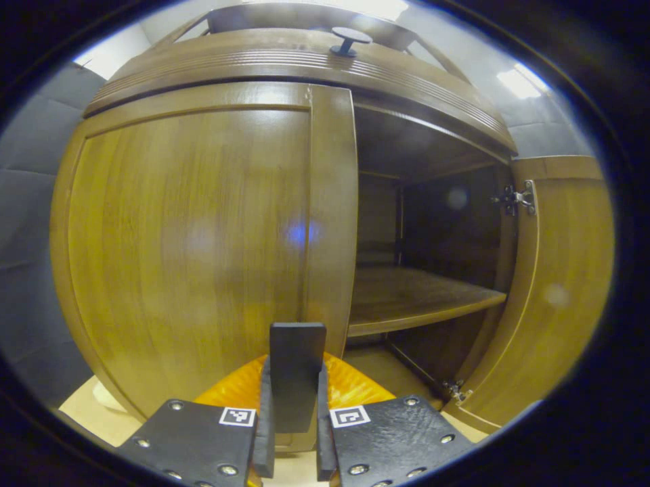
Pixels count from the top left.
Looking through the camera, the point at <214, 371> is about 13.6 cm away.
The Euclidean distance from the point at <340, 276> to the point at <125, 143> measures 21.1 cm.
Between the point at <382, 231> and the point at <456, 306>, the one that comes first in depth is the point at <456, 306>.
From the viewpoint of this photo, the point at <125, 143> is 9.9 cm away.
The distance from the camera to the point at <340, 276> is 14.6 cm.
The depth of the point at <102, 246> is 10.1 cm.
